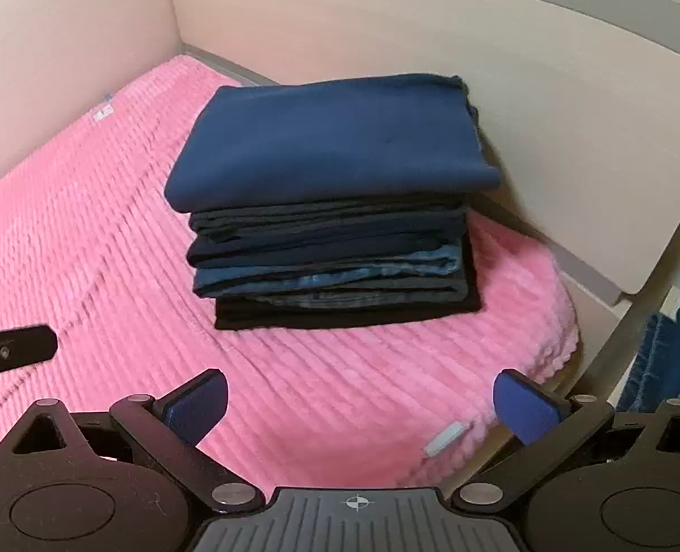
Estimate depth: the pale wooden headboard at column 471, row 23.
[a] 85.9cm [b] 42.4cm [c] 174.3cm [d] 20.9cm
[b] 42.4cm
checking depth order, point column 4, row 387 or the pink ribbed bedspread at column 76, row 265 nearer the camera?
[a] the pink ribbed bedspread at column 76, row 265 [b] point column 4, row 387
[b] point column 4, row 387
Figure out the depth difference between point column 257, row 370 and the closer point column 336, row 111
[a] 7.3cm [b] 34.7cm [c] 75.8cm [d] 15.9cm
[a] 7.3cm
